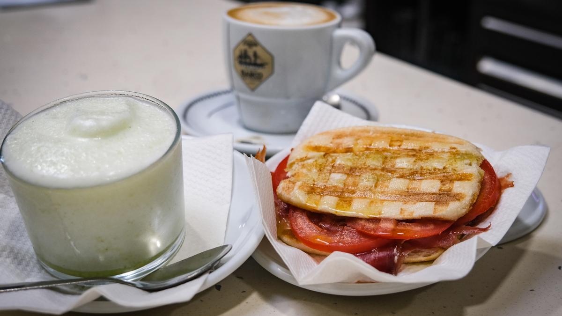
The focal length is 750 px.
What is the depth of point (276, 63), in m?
0.607
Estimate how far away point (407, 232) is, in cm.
42.1
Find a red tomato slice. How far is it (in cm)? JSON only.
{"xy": [399, 228], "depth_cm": 42.3}
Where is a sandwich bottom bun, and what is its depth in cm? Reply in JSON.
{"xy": [408, 257], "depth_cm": 42.2}
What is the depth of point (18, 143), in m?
0.403
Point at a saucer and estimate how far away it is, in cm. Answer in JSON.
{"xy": [246, 140], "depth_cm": 62.3}
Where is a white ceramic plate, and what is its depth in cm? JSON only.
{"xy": [387, 288], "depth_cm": 40.1}
